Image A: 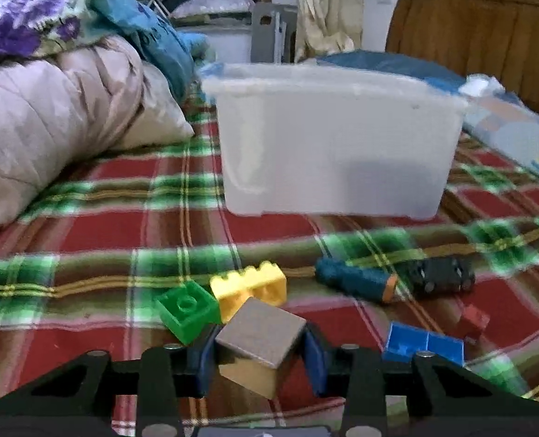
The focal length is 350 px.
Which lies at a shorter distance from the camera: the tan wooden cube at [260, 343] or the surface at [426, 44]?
The tan wooden cube at [260, 343]
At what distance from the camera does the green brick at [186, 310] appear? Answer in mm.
~207 mm
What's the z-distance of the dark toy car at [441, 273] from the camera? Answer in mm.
~257 mm
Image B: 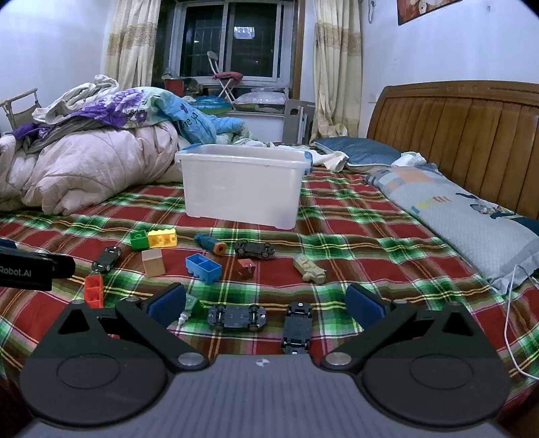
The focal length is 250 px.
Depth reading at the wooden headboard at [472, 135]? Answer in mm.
~713 mm
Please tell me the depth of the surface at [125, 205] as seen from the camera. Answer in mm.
~553 mm
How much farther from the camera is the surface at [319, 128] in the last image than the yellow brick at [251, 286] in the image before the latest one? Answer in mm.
1757 mm
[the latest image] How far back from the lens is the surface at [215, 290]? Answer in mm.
~313 mm
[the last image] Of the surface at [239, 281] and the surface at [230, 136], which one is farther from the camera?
The surface at [230, 136]
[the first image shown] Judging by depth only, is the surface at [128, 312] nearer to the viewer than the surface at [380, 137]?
Yes
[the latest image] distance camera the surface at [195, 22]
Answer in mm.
~2298 mm
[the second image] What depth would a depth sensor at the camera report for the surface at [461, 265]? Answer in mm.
~383 mm
